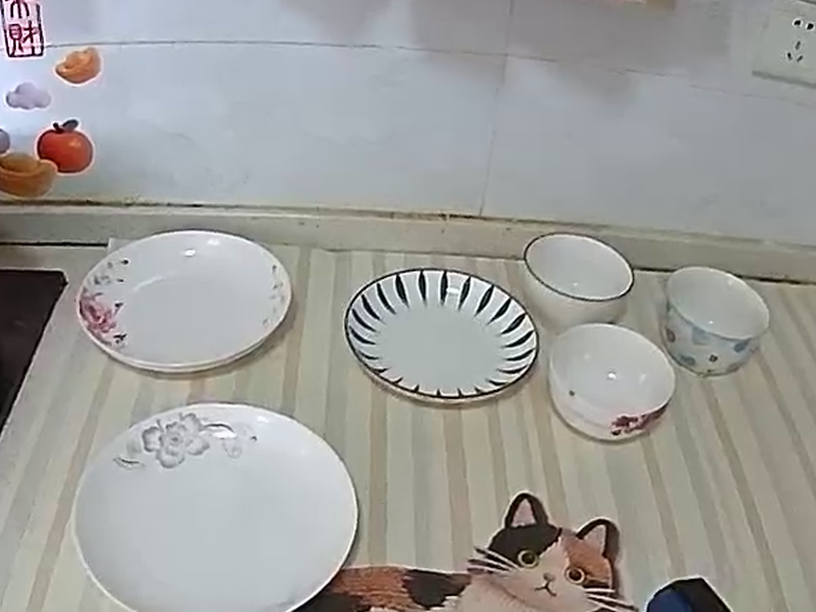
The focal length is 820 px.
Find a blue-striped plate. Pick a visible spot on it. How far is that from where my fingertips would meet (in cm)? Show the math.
Where the fingertips would meet: pixel (304, 556), depth ~ 13.1 cm
Blue-striped plate: pixel (443, 331), depth ~ 80.6 cm
Ahead = object depth - fingertip depth = 80.6 - 13.1 = 67.5 cm
Right of the fingertips ~ 13.7 cm
Down from the fingertips ~ -4.7 cm
Straight-line distance = sqrt(ahead**2 + right**2 + down**2) = sqrt(67.5**2 + 13.7**2 + (-4.7)**2) = 69.0 cm
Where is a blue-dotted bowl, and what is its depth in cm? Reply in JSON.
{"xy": [716, 321], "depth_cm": 78.6}
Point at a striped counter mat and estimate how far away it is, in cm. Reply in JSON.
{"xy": [763, 504], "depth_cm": 64.1}
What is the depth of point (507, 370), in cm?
76.0
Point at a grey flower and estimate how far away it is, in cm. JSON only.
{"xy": [215, 515], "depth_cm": 63.2}
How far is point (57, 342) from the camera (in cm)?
78.3
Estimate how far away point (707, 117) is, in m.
0.77
